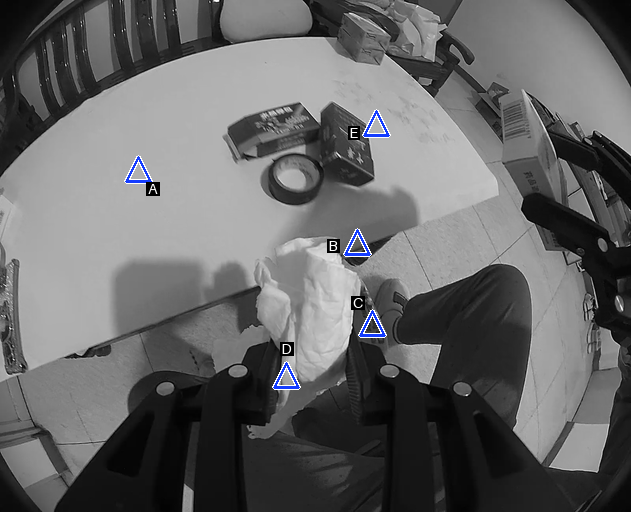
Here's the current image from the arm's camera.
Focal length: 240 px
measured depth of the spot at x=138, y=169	212 millimetres
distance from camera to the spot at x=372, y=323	534 millimetres
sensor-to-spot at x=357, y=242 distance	236 millimetres
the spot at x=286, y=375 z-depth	85 millimetres
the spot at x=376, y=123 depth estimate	283 millimetres
